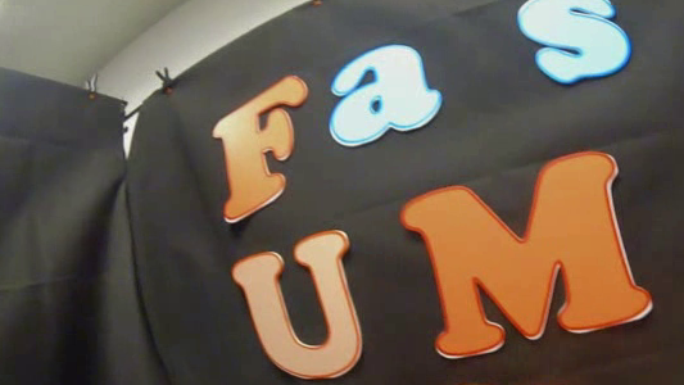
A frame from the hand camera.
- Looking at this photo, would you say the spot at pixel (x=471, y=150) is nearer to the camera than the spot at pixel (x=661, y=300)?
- No
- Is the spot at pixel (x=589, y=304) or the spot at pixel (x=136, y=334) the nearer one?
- The spot at pixel (x=589, y=304)
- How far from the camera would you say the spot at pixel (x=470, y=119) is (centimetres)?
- 76.3 centimetres
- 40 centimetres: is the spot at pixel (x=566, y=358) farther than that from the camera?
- Yes
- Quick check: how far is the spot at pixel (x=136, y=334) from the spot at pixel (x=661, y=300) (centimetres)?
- 115.8 centimetres
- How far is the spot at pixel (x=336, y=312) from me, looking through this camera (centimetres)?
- 82.0 centimetres
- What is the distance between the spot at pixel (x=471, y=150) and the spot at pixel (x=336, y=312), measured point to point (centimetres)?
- 44.9 centimetres
